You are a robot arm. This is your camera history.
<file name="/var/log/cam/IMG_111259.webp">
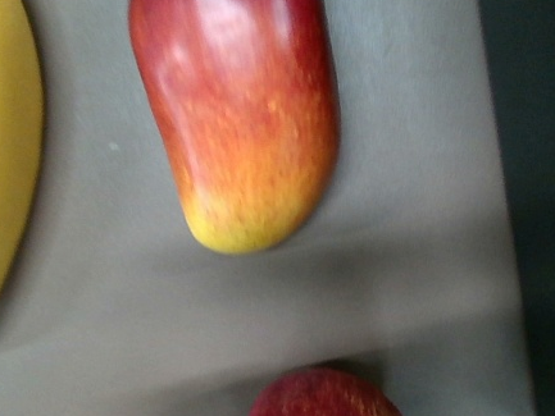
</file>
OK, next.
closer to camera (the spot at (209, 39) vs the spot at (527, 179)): spot at (209, 39)
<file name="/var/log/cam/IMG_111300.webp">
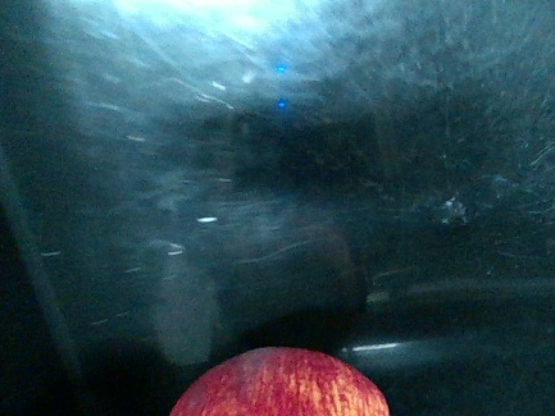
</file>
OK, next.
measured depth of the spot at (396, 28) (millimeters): 147
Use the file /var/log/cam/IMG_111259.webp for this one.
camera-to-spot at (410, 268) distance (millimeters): 204
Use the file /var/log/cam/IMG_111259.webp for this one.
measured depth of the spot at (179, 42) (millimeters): 148
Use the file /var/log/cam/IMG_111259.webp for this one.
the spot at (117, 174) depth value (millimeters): 210
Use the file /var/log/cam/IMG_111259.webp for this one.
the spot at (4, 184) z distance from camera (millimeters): 189
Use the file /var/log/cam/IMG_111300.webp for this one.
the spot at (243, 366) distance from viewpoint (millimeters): 144
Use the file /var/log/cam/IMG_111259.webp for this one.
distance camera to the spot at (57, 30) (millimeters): 205
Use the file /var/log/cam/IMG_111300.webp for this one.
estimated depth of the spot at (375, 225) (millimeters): 167
